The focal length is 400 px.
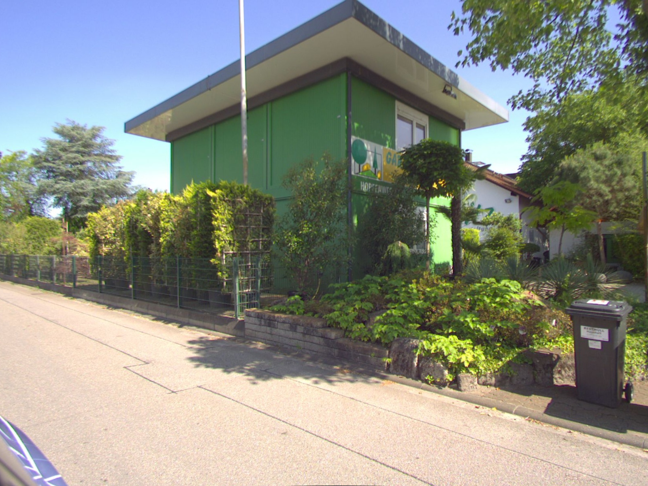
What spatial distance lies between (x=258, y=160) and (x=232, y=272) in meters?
5.10

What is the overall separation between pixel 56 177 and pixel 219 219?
54.7 m

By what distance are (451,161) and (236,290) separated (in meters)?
5.82

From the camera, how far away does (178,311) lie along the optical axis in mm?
8764

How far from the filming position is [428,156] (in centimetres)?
964

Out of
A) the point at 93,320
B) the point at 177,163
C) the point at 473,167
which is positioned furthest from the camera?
the point at 177,163

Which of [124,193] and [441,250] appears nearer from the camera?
[441,250]

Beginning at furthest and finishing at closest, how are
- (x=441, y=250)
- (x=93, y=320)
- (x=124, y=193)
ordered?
(x=124, y=193), (x=441, y=250), (x=93, y=320)

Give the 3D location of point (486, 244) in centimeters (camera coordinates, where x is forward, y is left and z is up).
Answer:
(1306, -536, -3)

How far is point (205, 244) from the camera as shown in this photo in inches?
335

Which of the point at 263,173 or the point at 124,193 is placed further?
the point at 124,193

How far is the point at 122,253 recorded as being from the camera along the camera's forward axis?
11.4 metres

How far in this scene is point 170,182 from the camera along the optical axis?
15709 mm

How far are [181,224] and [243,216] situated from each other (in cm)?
186

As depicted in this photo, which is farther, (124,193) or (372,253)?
(124,193)

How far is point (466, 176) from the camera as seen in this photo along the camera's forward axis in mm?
9774

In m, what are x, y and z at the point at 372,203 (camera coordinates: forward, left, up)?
(8.94, -1.10, 0.86)

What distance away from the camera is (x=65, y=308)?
1142 centimetres

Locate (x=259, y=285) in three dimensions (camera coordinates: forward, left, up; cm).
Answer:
(762, 119, -78)

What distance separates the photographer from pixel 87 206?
49.7m

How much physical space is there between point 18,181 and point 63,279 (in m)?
51.5

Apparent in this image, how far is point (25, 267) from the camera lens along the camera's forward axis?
18.8m

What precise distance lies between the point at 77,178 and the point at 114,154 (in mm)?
5804
